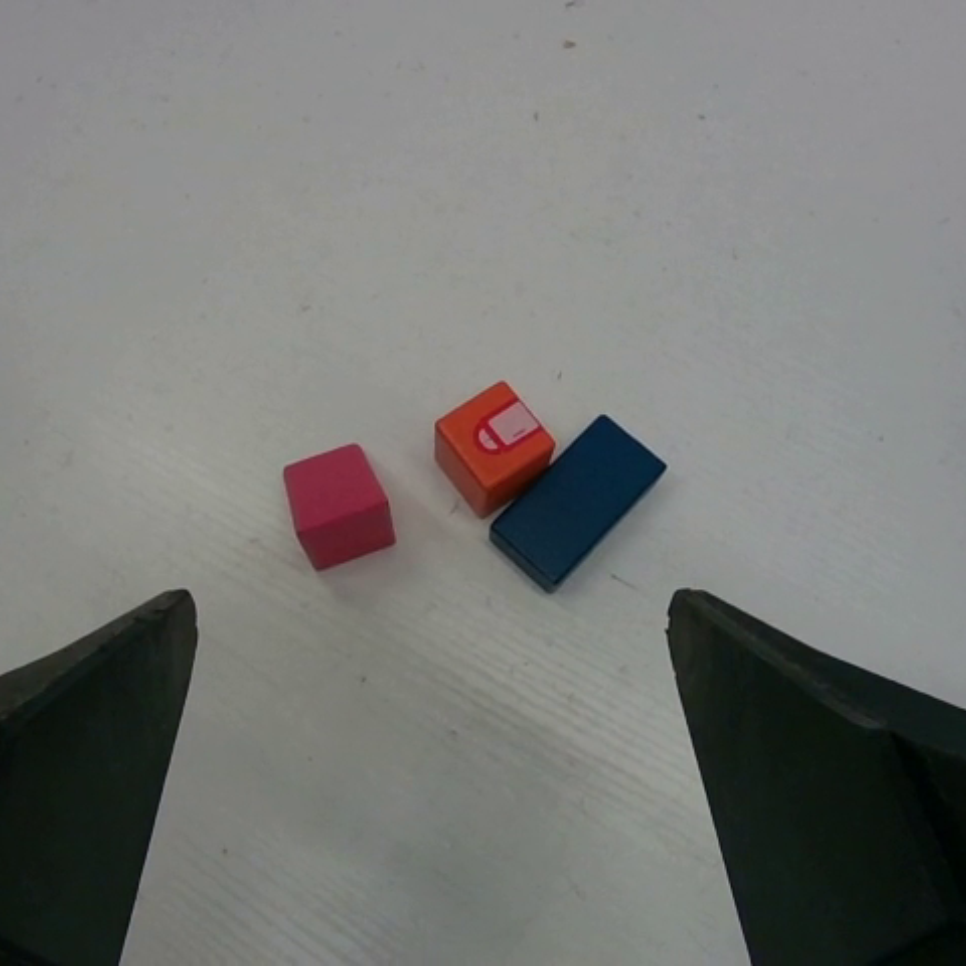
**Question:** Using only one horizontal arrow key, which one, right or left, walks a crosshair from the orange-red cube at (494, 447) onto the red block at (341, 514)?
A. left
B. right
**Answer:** A.

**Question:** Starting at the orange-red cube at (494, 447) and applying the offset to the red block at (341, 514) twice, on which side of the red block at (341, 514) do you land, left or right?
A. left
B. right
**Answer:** A.

